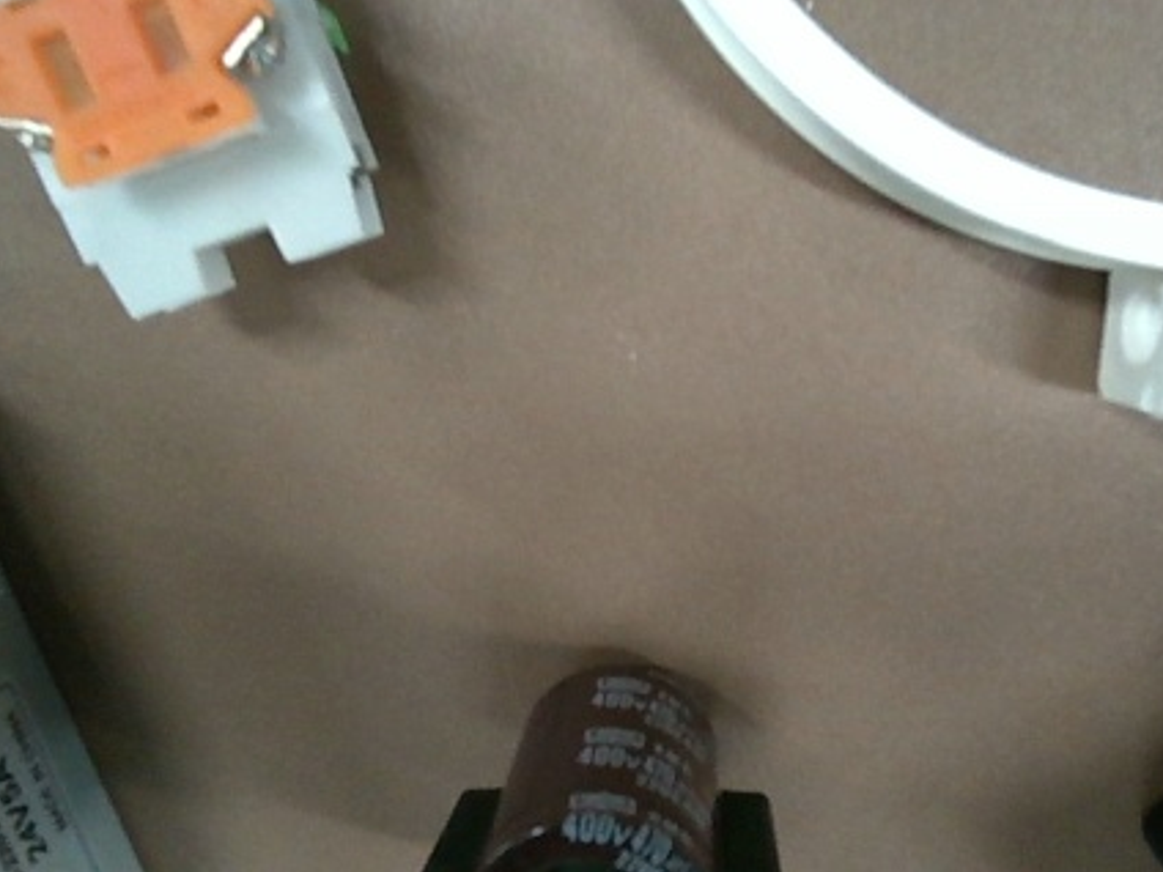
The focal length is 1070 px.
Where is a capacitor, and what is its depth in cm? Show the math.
Position in the image: (618, 843)
Edges: (482, 859), (712, 847)
Span in pixels = sqrt((712 - 482)^2 + (859 - 847)^2) = 230 px
Physical span ≈ 2.7 cm
Depth = focal length * physical span / span in pixels = 1070 * 2.7 / 230 = 12.6 cm
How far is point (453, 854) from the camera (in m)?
0.139
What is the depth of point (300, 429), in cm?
15.1
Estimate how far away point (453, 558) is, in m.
0.156
